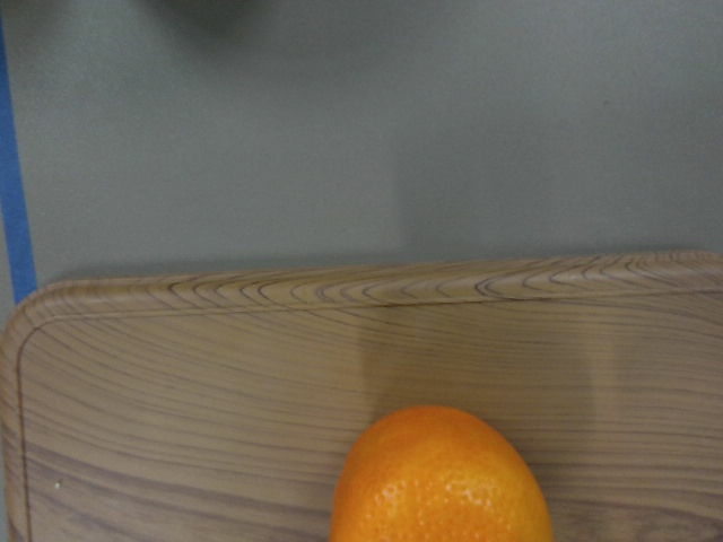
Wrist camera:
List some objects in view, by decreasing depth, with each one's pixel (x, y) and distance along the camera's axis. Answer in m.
blue tape strip: [12, 201], 0.211 m
brown wooden tray: [227, 407], 0.199 m
orange fruit: [432, 473], 0.152 m

